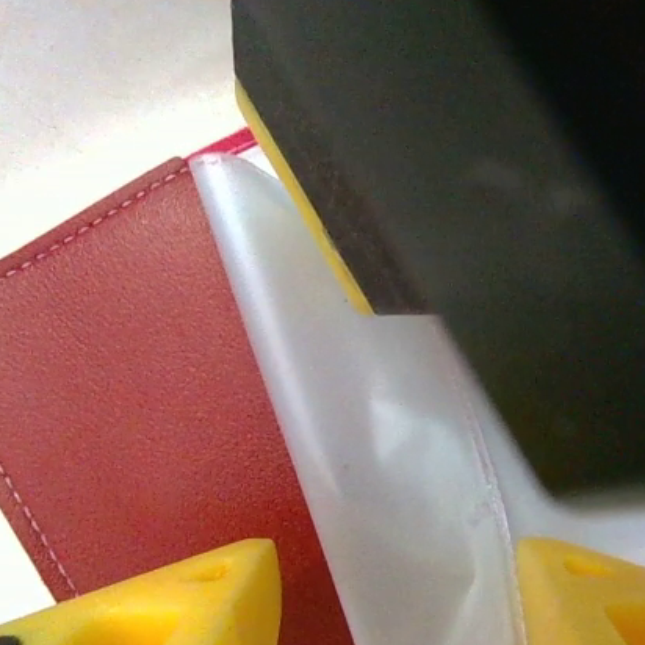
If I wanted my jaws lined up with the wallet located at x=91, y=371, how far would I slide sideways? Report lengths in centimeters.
5.8 left
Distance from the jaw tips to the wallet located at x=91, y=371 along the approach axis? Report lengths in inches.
1.3
